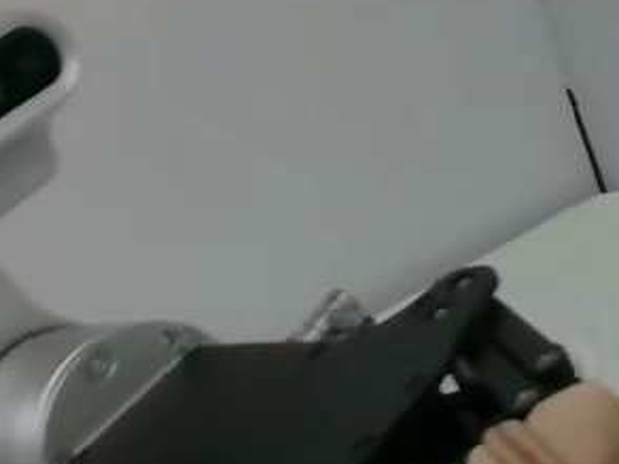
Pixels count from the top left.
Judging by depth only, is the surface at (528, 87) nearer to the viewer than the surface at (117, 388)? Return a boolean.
false
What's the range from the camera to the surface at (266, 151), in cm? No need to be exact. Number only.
81
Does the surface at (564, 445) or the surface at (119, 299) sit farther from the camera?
surface at (119, 299)
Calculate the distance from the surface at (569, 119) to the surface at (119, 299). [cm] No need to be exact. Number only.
32
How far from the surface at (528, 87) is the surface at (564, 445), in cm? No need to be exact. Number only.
71
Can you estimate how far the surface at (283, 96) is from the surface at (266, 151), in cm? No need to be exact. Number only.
4
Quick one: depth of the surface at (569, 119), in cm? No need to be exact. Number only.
87
